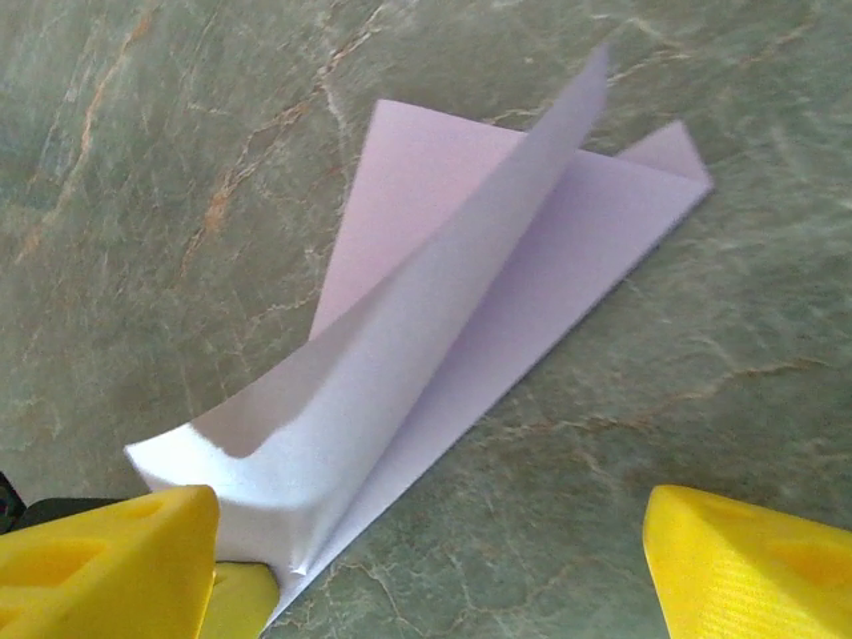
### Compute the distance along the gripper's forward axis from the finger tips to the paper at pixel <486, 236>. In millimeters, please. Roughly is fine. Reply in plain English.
39 millimetres.

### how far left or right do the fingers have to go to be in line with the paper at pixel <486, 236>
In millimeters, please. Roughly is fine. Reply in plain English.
Around 11 millimetres to the right.

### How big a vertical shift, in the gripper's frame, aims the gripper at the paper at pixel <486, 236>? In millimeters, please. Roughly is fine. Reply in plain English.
Move 39 millimetres up.

